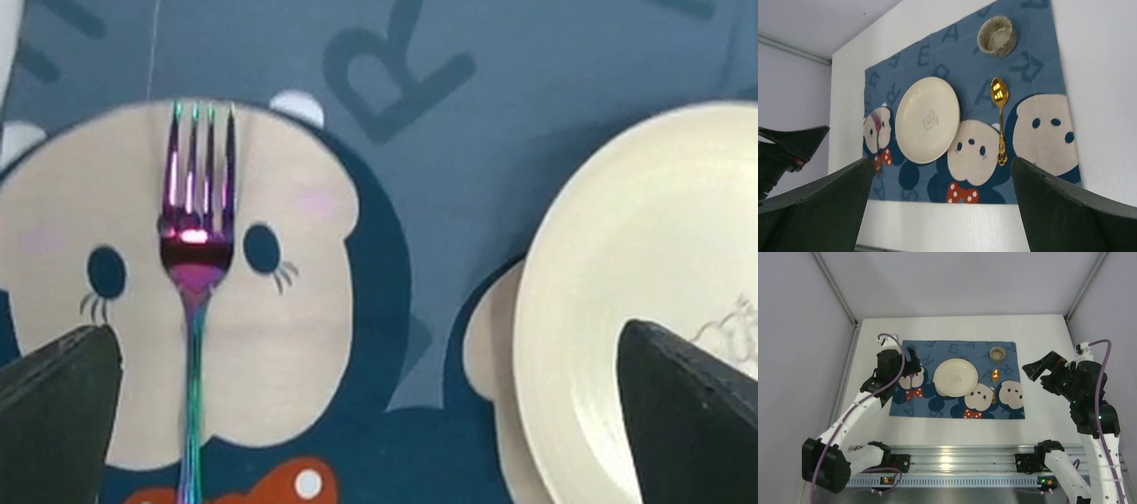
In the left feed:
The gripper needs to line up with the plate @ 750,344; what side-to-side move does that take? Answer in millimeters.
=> Right: 158 mm
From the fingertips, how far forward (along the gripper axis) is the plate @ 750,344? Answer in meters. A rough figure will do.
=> 0.11 m
